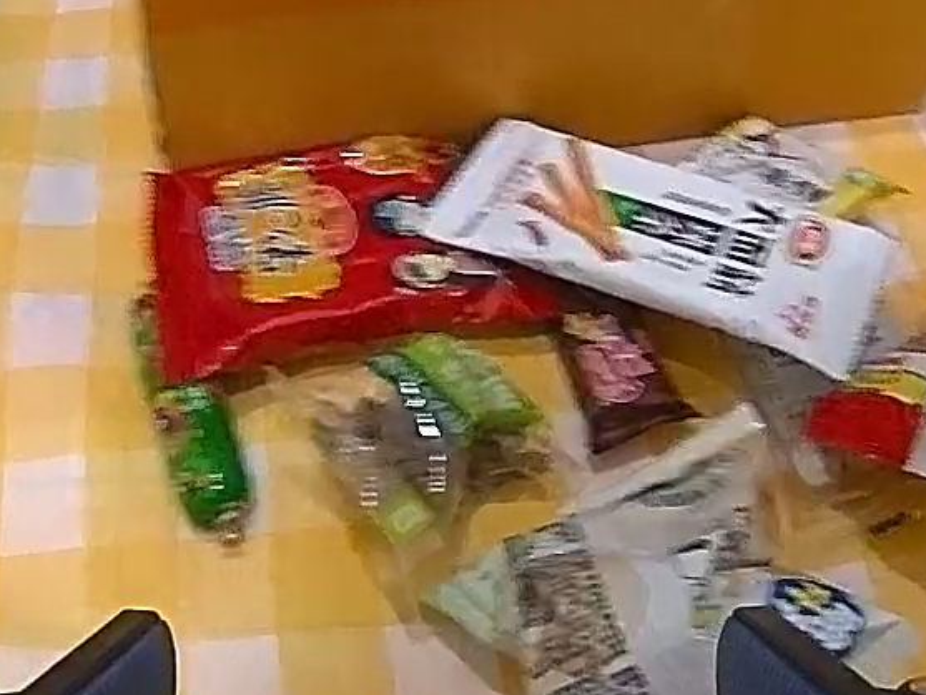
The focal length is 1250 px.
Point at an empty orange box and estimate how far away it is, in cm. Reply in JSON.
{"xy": [554, 10], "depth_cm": 38.8}
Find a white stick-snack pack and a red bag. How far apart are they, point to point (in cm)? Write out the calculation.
White stick-snack pack: at (670, 241), depth ~ 37.0 cm
Red bag: at (305, 256), depth ~ 37.8 cm
Gap across the image ~ 11.1 cm
Depth gap = 37.8 - 37.0 = 0.8 cm
Total distance = sqrt(gap across the image**2 + depth gap**2) = sqrt(11.1**2 + 0.8**2) = 11.1 cm
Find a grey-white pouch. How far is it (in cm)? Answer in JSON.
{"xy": [624, 640], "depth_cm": 27.5}
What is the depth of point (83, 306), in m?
0.397
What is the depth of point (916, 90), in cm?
45.1
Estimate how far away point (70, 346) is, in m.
0.387
